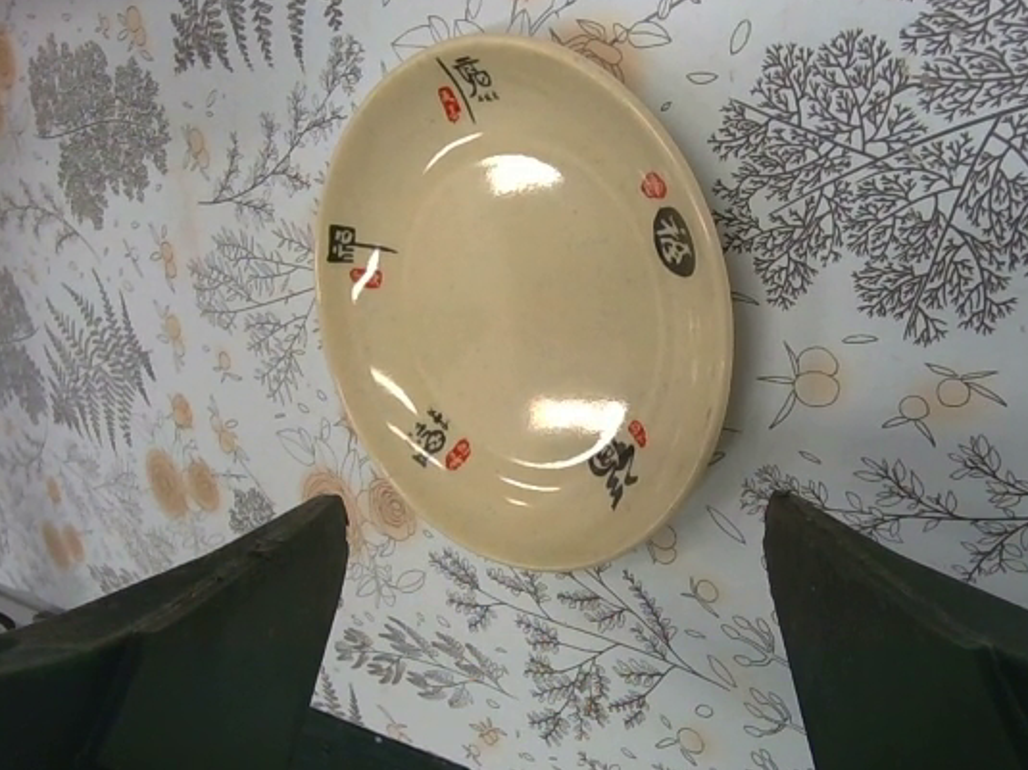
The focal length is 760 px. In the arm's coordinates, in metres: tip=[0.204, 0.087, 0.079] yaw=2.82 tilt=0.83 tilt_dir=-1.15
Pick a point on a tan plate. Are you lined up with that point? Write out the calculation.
Tan plate: at (525, 300)
Spot straight below the gripper: (682, 439)
Error right in the picture ~ -0.061 m
Error up in the picture ~ 0.028 m
Picture right, in the arm's axes = (cos(yaw), sin(yaw)) = (cos(2.82), sin(2.82)) = (-0.949, 0.316)
Picture up, in the arm's axes = (-sin(yaw), cos(yaw)) = (-0.316, -0.949)
Move = error right * picture right + error up * picture up = -0.061 * (-0.949, 0.316) + 0.028 * (-0.316, -0.949) = (0.049, -0.046) m
Goal = tip + move = (0.204, 0.087) + (0.049, -0.046) = (0.253, 0.041) m
Length of the move = sqrt(0.049**2 + (-0.046)**2) = 0.067 m
Lined up (within 0.02 m)? 0.067 >= 0.02, so no
